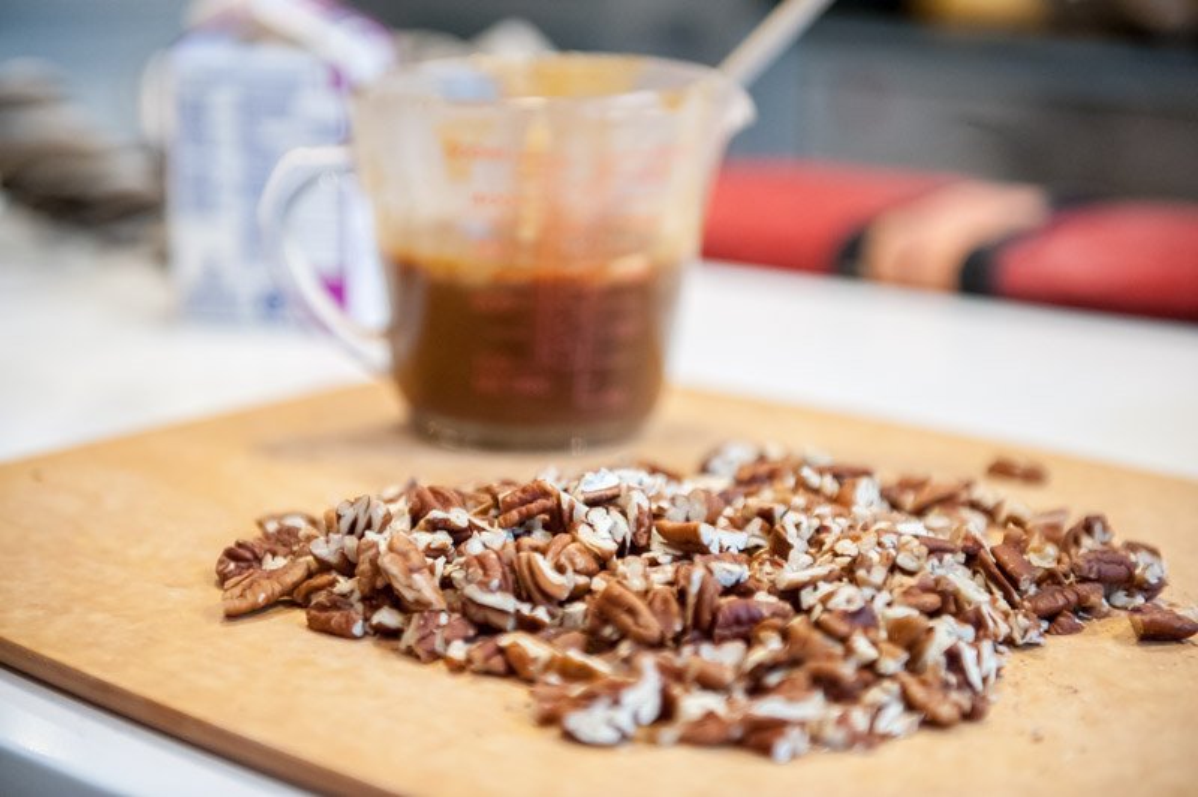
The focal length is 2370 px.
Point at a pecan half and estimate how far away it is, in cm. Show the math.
Pixel: (264, 586)
Edge pixels: (223, 605), (313, 565)
Size in the image = √((313 − 223)² + (605 − 565)²) = 98 px
Physical size ≈ 2.3 cm
Distance from the camera = focal length × physical size ÷ size in the image = 2370 × 2.3 ÷ 98 = 55.6 cm
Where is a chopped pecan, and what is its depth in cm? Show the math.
Pixel: (617, 707)
Edge pixels: (571, 737), (661, 679)
Size in the image = √((661 − 571)² + (737 − 679)²) = 107 px
Physical size ≈ 2.2 cm
Distance from the camera = focal length × physical size ÷ size in the image = 2370 × 2.2 ÷ 107 = 48.7 cm
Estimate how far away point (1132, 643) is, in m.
0.536
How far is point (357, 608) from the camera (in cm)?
53.3
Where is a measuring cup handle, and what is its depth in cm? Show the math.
Pixel: (297, 258)
Edge pixels: (282, 159), (372, 369)
Size in the image = √((372 − 282)² + (369 − 159)²) = 228 px
Physical size ≈ 6.7 cm
Distance from the camera = focal length × physical size ÷ size in the image = 2370 × 6.7 ÷ 228 = 69.6 cm
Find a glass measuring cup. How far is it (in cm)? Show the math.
Pixel: (524, 234)
Edge pixels: (399, 387), (673, 63)
Size in the image = √((673 − 399)² + (387 − 63)²) = 424 px
Physical size ≈ 11.7 cm
Distance from the camera = focal length × physical size ÷ size in the image = 2370 × 11.7 ÷ 424 = 65.4 cm
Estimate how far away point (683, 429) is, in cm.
70.3
